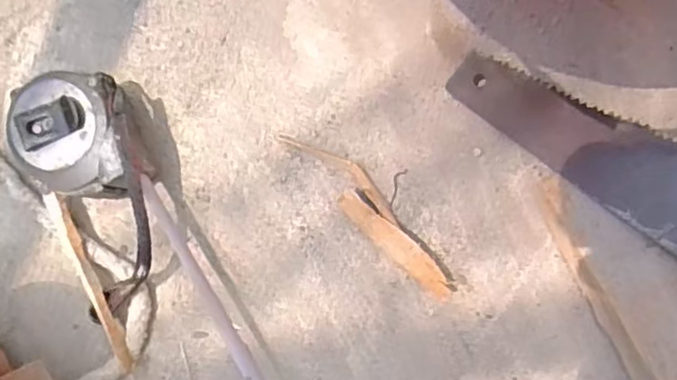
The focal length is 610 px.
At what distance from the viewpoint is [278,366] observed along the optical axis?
336mm

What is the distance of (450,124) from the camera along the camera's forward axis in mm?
328

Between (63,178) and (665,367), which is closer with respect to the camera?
(665,367)

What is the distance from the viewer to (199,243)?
0.349 meters

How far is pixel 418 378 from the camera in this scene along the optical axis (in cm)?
32.2

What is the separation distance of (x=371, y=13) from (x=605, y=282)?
188 millimetres

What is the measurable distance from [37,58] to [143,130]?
0.075 m

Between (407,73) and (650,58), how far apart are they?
127mm

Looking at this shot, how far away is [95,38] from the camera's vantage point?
14.47 inches

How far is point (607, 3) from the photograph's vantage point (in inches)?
12.53

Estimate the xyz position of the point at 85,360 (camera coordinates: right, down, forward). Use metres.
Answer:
(-0.142, 0.097, 0.356)

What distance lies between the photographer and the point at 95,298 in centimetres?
34.3

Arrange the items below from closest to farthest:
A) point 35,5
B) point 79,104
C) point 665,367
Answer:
point 665,367 < point 79,104 < point 35,5

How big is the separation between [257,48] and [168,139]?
71 mm

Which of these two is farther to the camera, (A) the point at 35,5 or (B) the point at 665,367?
(A) the point at 35,5

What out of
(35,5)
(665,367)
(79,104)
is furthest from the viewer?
(35,5)

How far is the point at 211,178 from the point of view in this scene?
0.350m

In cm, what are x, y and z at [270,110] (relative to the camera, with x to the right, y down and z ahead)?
(-3.6, -4.3, 34.7)

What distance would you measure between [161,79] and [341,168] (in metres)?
0.113

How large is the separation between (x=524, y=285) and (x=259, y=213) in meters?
0.149

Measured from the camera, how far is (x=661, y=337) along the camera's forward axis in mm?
291

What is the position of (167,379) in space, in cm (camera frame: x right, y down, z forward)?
(-9.5, 10.7, 34.7)
